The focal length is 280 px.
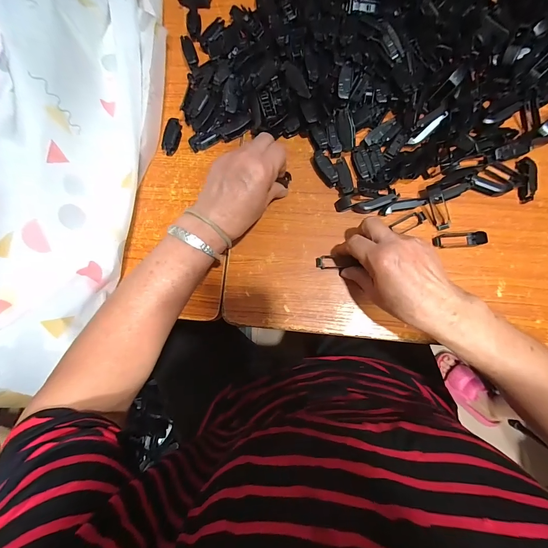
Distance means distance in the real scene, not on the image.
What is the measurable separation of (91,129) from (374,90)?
371 millimetres

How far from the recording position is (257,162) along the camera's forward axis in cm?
29.0

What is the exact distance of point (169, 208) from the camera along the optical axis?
0.39 meters

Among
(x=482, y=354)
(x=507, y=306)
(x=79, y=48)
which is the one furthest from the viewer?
(x=79, y=48)

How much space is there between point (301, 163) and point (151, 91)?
233 millimetres

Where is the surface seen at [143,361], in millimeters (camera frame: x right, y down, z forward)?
(-130, 88, 283)

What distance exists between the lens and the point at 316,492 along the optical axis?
0.20 metres

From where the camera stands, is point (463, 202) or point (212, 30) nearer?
point (463, 202)

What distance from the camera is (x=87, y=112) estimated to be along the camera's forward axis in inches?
14.70

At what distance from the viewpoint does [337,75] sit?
33.7 cm

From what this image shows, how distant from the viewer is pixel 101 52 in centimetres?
40.5

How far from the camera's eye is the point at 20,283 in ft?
1.06

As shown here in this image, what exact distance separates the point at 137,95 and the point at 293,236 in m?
0.29

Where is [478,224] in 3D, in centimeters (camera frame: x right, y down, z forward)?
(25.5, -6.2, 35.1)

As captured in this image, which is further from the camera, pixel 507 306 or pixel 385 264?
pixel 507 306

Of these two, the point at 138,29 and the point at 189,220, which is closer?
the point at 189,220

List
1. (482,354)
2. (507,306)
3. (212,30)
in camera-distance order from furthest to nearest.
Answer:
(212,30) → (507,306) → (482,354)

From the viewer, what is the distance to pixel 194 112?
374 millimetres

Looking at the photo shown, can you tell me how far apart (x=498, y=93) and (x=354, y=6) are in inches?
8.38

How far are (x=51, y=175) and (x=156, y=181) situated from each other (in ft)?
0.39

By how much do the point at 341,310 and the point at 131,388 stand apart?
24.4 cm

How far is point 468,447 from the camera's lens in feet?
0.72

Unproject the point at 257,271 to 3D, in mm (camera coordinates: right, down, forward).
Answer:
(-21, -4, 364)
